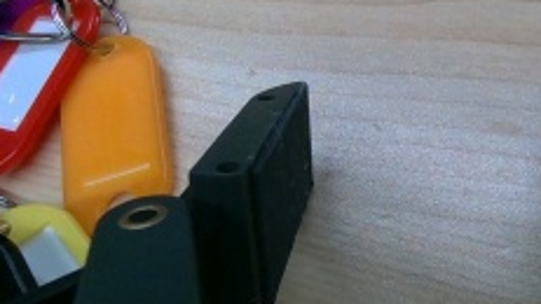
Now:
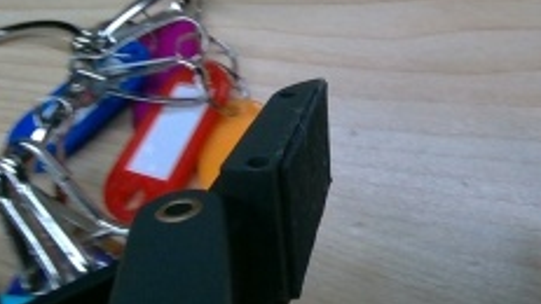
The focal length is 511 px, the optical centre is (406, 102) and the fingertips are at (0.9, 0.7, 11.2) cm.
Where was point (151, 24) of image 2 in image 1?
out of view
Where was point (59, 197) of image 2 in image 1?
out of view
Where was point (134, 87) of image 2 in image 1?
out of view
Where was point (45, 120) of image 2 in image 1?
out of view
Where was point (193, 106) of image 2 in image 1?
[54, 43]
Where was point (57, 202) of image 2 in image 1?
out of view
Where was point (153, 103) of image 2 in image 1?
[7, 41]
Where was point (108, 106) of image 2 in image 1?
out of view
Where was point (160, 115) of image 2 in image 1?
[14, 55]
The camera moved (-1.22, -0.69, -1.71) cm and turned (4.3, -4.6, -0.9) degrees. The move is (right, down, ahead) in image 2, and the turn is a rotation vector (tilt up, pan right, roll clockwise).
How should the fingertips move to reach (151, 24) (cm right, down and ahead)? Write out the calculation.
In image 1: out of view, so can't triangulate
Estimated depth: about 15.6 cm
Right of the camera = (x - centre x) * depth / focal length = (151 - 406) * 15.6 / 511 = -7.8 cm
Down from the camera = (y - centre y) * depth / focal length = (24 - 102) * 15.6 / 511 = -2.4 cm
From the fingertips = (right, down, depth) - fingertips = (-7.8, -2.4, 15.6) - (0.9, 0.7, 11.2) = (-8.7, -3.1, 4.4) cm
Between the fingers? no
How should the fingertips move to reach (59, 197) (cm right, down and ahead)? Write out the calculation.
In image 1: out of view, so can't triangulate
Estimated depth: about 12.3 cm
Right of the camera = (x - centre x) * depth / focal length = (59 - 406) * 12.3 / 511 = -8.4 cm
Down from the camera = (y - centre y) * depth / focal length = (197 - 102) * 12.3 / 511 = 2.3 cm
From the fingertips = (right, down, depth) - fingertips = (-8.4, 2.3, 12.3) - (0.9, 0.7, 11.2) = (-9.3, 1.6, 1.1) cm
Between the fingers? no
